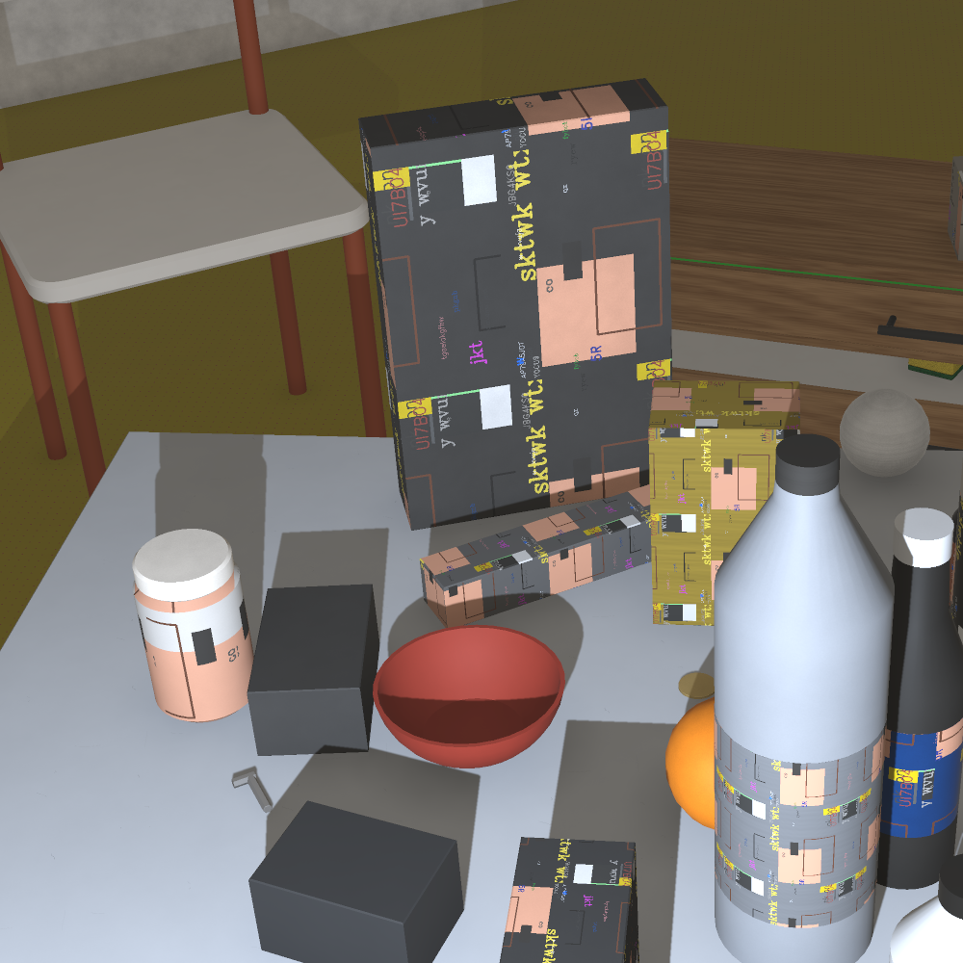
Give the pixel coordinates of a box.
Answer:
(521, 295)

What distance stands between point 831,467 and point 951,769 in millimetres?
242

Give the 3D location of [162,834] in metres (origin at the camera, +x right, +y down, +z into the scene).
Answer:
(-0.195, 0.216, 1.148)

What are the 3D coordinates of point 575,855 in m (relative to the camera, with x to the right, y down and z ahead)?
(0.049, 0.194, 0.977)

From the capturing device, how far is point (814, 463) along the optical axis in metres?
0.88

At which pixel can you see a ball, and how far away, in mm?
[884, 432], 1382 mm

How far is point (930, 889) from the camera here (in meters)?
1.07

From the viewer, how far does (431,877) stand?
1023mm

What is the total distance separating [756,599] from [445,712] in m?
0.37

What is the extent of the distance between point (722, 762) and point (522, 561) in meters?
0.35

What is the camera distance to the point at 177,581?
1.17 m

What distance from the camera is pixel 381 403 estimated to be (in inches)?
99.37

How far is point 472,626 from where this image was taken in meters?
1.23

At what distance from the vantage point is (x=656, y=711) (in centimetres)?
121.3

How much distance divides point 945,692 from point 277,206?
61.24 inches

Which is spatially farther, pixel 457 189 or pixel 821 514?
pixel 457 189

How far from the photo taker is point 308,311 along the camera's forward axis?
10.314 feet

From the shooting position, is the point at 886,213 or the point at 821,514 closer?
the point at 821,514

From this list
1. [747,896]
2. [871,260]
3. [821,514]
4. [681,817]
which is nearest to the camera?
[821,514]
